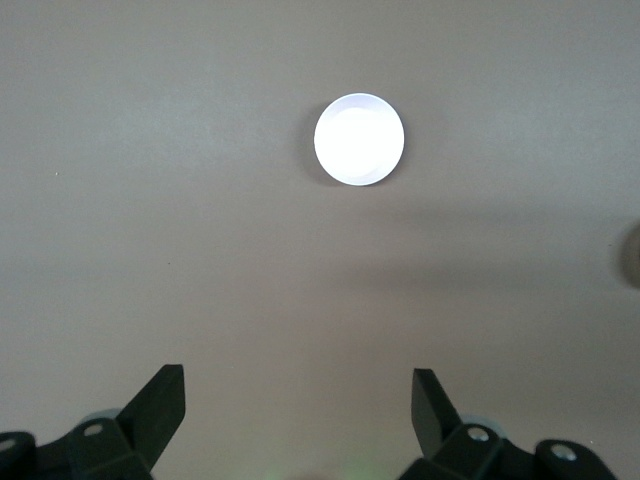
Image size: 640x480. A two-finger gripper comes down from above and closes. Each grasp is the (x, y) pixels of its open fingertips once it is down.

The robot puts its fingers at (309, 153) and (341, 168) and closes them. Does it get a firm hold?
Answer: No

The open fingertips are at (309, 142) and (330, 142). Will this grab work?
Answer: Yes

